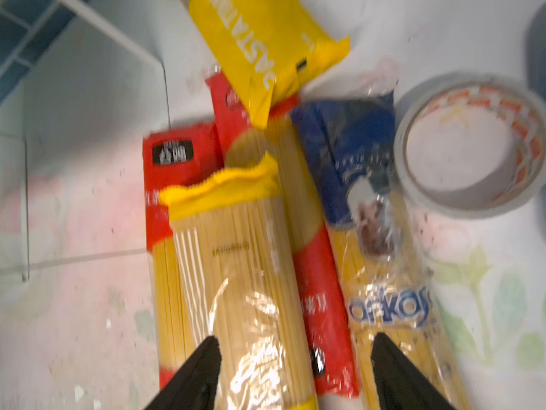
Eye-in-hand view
Question: Which of these two is further from the camera: the surface at (33, 346), the wide PASTATIME bag at (240, 255)?
Answer: The surface at (33, 346), I'd say.

Question: Which of these two is further from the camera: the tape roll at (470, 208), the surface at (157, 314)?
Answer: The surface at (157, 314), I'd say.

Question: Which of these two is further from the camera: the surface at (330, 54), the surface at (372, 270)?
Answer: The surface at (330, 54), I'd say.

Question: Which of these two is further from the camera: the surface at (251, 257), the surface at (305, 195)?
Answer: The surface at (305, 195), I'd say.

Question: So how far away from us is the blue-ended bag at (349, 149) in this picture?
Answer: The blue-ended bag at (349, 149) sits about 16.2 cm away.

Question: Give me the depth of the surface at (430, 272).
Answer: About 16.6 cm from the camera.

